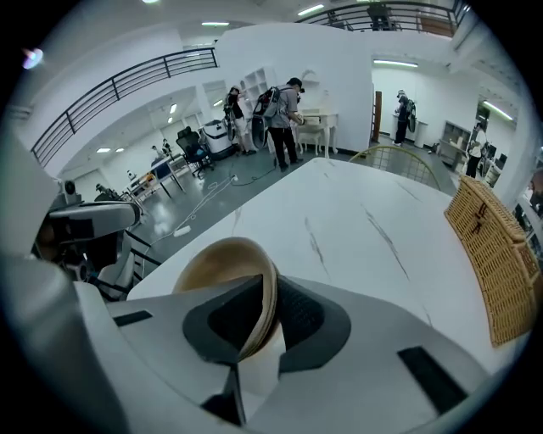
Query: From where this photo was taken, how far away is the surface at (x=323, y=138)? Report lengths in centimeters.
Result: 200.0
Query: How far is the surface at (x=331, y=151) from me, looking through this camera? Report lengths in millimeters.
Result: 2259
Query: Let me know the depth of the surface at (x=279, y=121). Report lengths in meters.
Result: 1.490
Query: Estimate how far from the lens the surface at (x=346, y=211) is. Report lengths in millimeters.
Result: 229
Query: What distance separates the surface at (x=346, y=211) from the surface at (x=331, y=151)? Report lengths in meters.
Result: 2.597
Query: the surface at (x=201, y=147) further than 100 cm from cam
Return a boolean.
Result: True
